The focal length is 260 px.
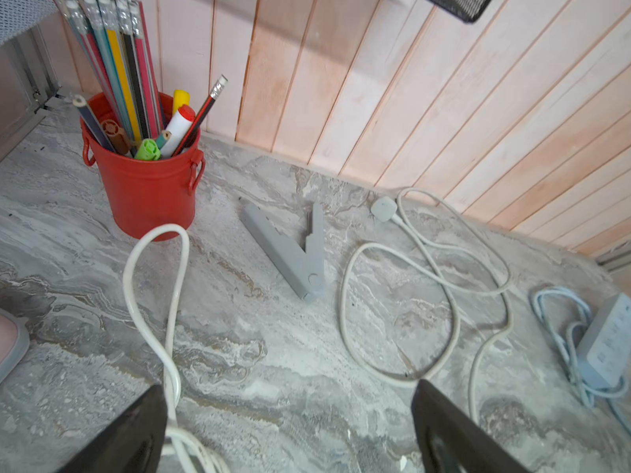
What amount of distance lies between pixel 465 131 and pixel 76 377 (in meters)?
0.566

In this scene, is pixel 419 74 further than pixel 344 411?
Yes

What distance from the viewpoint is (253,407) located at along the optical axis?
0.783 ft

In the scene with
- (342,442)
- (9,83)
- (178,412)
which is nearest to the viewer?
(178,412)

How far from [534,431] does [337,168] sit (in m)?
0.428

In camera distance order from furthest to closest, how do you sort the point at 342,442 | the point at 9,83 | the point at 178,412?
1. the point at 9,83
2. the point at 342,442
3. the point at 178,412

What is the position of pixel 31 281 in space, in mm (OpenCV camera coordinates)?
(-260, 38, 216)

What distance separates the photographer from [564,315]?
1.625 ft

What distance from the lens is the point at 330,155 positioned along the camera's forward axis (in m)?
0.460

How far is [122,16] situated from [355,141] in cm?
33.5

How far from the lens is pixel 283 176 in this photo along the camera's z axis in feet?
1.358

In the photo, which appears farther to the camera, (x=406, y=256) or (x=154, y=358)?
(x=406, y=256)

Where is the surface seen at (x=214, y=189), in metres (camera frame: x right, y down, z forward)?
(-0.139, -0.059, 0.350)

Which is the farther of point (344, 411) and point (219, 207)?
point (219, 207)

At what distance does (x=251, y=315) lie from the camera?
0.282 meters

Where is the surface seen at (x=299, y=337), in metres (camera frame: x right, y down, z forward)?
(-0.019, 0.105, 0.291)

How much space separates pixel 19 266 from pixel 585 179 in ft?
2.731

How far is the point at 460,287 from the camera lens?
0.411 m

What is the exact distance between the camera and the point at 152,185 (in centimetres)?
22.3

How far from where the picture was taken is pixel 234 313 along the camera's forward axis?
0.276 meters

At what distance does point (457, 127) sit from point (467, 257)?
0.202 m

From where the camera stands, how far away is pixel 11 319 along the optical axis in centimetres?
18.0

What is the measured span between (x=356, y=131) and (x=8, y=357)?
0.455 meters
